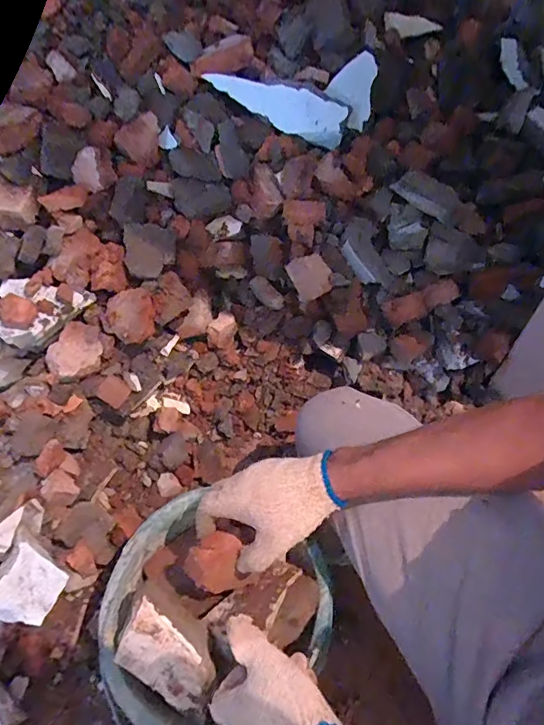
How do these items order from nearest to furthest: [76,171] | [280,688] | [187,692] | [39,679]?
[280,688]
[187,692]
[39,679]
[76,171]

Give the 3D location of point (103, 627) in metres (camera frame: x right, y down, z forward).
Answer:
(-0.193, 0.303, 0.526)

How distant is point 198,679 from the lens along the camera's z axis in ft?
1.576

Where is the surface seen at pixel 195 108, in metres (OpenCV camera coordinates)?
(-0.123, -0.405, 0.733)

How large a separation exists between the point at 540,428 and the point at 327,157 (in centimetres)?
54.4

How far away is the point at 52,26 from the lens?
75.5cm

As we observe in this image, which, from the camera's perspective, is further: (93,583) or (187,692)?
(93,583)

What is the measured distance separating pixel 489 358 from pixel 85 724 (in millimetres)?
778

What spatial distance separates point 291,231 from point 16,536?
60.0cm

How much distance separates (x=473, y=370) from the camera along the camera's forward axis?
2.533 ft

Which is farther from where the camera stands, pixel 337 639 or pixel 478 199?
pixel 478 199

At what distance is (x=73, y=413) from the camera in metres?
0.680

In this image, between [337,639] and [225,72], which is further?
[225,72]

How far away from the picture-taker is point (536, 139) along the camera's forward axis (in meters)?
0.790

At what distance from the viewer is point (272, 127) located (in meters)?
0.772

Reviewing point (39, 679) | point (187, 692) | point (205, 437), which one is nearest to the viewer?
point (187, 692)

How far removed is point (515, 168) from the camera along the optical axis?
2.775 feet

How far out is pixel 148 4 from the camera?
2.546 feet

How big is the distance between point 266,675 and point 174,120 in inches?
29.74

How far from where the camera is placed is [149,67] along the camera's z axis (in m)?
0.745

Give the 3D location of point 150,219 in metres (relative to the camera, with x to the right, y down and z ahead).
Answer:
(-0.196, -0.230, 0.742)

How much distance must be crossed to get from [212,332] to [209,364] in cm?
6.3

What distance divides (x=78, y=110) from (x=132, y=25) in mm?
184
